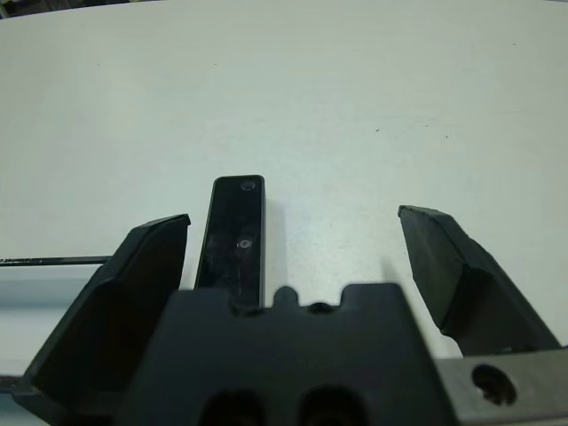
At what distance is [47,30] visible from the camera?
382 mm

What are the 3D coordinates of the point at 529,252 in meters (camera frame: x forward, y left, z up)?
(0.133, -0.121, -0.012)

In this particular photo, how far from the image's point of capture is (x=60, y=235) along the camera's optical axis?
0.145 metres

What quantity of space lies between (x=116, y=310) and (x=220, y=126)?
0.169 m

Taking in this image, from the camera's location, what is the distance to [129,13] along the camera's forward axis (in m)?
0.406

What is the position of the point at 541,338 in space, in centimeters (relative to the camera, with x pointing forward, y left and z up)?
(5.6, -5.4, -2.4)

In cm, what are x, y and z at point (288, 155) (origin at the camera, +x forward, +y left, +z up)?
(18.4, 0.3, 5.0)

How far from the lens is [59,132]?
208 millimetres

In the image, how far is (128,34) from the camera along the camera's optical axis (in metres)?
0.345

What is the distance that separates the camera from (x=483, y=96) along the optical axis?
22.7 cm

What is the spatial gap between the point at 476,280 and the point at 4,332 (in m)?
0.185

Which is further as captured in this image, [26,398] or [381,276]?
[381,276]

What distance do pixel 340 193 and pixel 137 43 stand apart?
346 millimetres

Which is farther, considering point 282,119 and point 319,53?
point 319,53

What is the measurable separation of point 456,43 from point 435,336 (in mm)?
346

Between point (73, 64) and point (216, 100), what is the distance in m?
0.206

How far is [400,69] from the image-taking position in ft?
0.857

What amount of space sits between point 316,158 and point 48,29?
1.687ft

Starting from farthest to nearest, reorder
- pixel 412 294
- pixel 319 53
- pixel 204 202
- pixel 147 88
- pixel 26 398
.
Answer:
pixel 319 53
pixel 147 88
pixel 204 202
pixel 412 294
pixel 26 398

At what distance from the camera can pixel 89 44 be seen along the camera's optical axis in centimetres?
32.9

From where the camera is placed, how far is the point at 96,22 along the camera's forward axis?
15.22 inches

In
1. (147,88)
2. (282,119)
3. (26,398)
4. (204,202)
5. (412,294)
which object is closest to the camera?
(26,398)

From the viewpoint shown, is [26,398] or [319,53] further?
[319,53]
